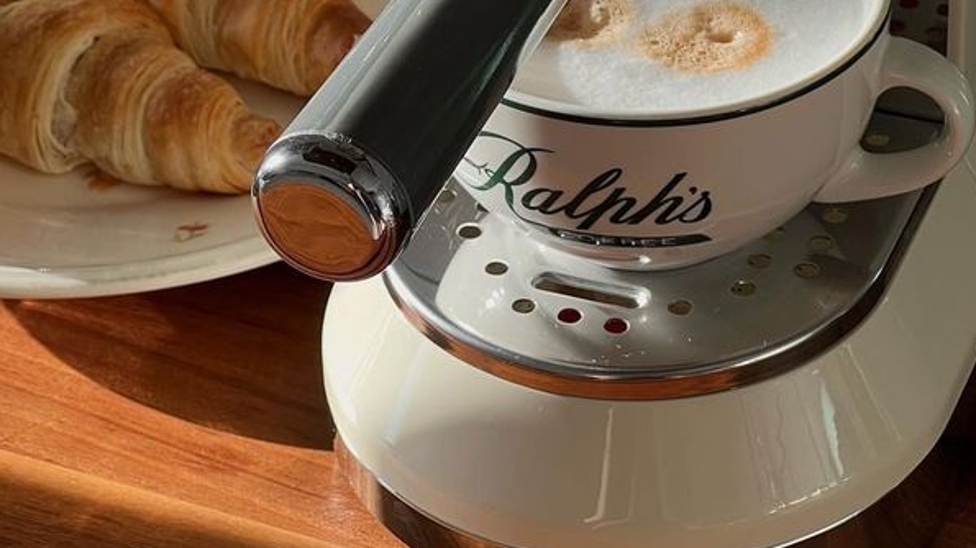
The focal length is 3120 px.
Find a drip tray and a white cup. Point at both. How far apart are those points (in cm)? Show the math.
Drip tray: at (655, 310), depth ≈ 69.3 cm
White cup: at (725, 145), depth ≈ 65.8 cm
Difference across the image ≈ 4.2 cm
Depth difference = 69.3 - 65.8 = 3.5 cm
Straight-line distance = sqrt(difference across the image^2 + depth difference^2) = sqrt(4.2^2 + 3.5^2) = 5.5 cm
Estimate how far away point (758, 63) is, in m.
0.681
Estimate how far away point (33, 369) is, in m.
0.778
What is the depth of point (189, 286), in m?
0.805
